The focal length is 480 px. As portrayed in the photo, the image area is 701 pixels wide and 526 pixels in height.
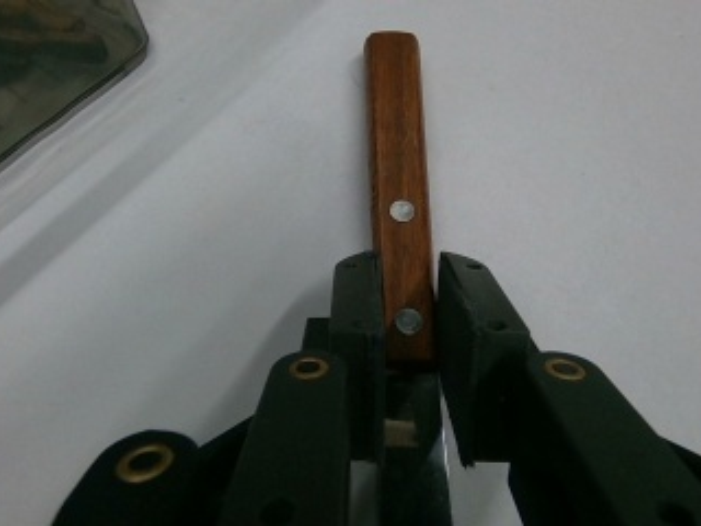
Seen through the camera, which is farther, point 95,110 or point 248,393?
point 95,110

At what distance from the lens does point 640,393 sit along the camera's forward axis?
10.6 cm

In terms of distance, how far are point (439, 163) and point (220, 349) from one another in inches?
2.96

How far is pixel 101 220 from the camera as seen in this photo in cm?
12.3

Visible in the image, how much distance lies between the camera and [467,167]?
0.428ft

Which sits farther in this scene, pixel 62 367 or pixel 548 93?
pixel 548 93

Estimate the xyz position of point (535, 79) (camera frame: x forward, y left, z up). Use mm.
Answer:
(144, -57, 56)

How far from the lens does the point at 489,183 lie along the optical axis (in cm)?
12.9

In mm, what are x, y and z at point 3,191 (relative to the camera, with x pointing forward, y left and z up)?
(126, 90, 19)

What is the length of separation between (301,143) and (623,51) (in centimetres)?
10.9

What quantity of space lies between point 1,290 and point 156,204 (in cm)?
4.0

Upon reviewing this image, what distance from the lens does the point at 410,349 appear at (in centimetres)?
8.7

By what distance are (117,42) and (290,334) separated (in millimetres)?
98

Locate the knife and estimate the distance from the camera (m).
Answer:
[397, 165], 0.101 m

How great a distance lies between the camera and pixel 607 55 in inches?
5.85

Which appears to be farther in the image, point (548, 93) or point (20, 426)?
point (548, 93)

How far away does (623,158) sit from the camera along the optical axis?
132 mm

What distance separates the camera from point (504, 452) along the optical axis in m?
0.075
